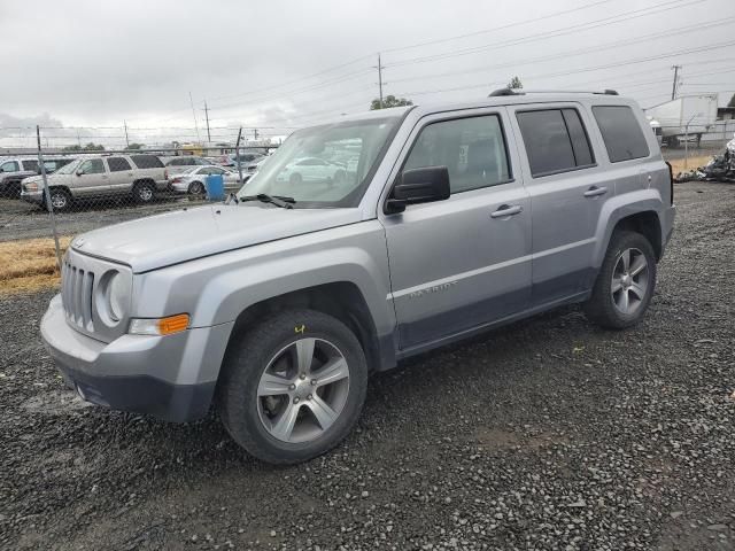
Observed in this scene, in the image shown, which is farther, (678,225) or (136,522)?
(678,225)

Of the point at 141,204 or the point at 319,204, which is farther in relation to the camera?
the point at 141,204

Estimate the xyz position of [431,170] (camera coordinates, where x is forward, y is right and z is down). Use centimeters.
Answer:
(308, 34, -57)

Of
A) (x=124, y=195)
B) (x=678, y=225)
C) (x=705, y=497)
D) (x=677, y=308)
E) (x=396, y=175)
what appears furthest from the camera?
(x=124, y=195)

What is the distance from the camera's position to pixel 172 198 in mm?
21266

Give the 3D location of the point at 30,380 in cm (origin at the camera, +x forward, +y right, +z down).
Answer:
(434, -257, 80)

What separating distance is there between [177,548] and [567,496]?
1779mm

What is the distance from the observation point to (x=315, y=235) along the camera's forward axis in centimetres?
303

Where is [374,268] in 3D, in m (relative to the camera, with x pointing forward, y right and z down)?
(3.15, 0.04, -0.04)

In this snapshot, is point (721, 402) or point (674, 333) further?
point (674, 333)

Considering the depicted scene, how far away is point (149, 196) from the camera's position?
2003 centimetres

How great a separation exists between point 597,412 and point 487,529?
1322 mm

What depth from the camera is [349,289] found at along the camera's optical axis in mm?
3164

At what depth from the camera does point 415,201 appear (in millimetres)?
3203

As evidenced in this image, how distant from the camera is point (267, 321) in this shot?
2.89 metres

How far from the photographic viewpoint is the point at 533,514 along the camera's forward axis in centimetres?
256

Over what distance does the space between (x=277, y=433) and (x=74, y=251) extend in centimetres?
153

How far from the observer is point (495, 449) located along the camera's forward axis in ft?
10.2

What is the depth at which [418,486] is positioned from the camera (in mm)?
2816

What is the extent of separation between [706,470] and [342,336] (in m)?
1.93

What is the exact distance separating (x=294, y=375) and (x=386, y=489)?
74cm

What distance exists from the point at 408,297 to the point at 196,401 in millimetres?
1299

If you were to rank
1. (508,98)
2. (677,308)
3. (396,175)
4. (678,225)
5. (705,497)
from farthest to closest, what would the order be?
(678,225) > (677,308) > (508,98) > (396,175) > (705,497)
